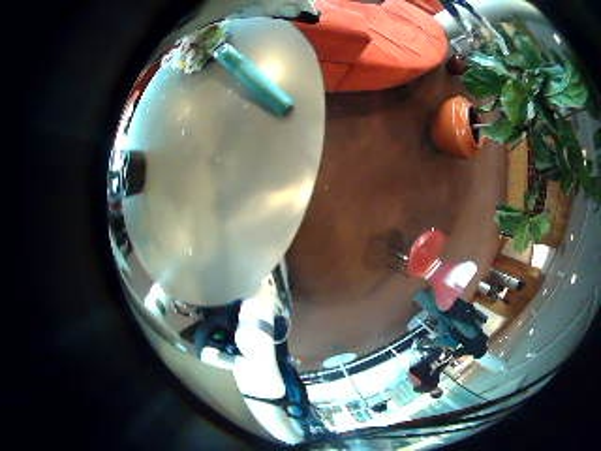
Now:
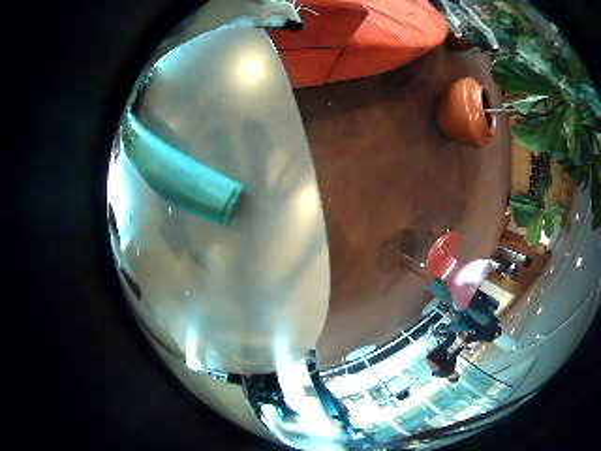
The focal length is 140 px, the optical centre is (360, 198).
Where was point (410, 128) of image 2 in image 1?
[404, 138]
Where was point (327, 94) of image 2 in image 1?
[337, 101]
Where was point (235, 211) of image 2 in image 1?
[286, 113]
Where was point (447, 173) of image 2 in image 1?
[438, 184]
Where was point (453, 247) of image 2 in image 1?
[438, 246]
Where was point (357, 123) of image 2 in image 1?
[358, 127]
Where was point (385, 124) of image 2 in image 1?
[382, 132]
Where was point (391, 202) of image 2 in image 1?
[382, 200]
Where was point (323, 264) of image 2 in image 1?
[318, 154]
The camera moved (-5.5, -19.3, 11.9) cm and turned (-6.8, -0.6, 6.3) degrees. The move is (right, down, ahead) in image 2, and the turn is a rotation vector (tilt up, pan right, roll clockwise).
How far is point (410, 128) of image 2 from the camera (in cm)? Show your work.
In image 1: (404, 138)
Lens distortion: too large to triangulate
Depth: about 111.2 cm
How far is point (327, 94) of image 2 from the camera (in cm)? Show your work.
In image 1: (337, 101)
Lens distortion: too large to triangulate
Depth: about 77.6 cm
